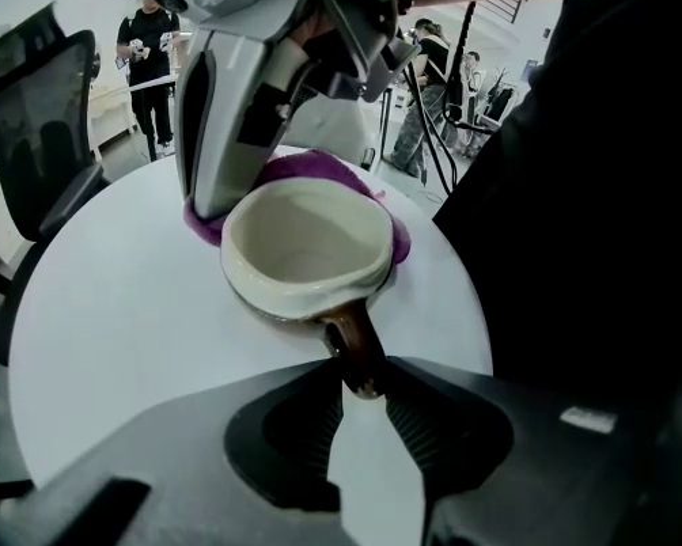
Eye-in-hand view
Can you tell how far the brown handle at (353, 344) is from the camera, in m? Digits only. 0.10
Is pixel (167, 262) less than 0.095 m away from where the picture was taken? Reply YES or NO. NO
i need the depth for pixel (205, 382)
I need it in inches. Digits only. 5
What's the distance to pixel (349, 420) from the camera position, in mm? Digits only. 122
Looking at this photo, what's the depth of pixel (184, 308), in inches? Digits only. 6
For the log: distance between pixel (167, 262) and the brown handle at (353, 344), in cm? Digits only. 18
